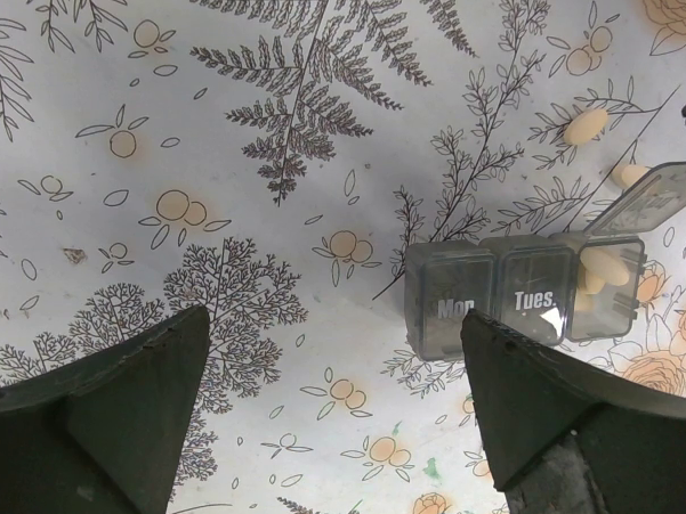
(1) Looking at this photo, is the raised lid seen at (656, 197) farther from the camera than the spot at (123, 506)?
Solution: yes
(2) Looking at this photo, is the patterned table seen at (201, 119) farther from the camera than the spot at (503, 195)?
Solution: no
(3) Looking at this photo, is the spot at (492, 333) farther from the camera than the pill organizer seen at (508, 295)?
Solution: no
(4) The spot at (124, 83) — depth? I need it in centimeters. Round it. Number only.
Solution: 14
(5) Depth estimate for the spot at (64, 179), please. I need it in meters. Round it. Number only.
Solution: 0.14
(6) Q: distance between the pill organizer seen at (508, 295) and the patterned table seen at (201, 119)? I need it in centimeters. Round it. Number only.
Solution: 12
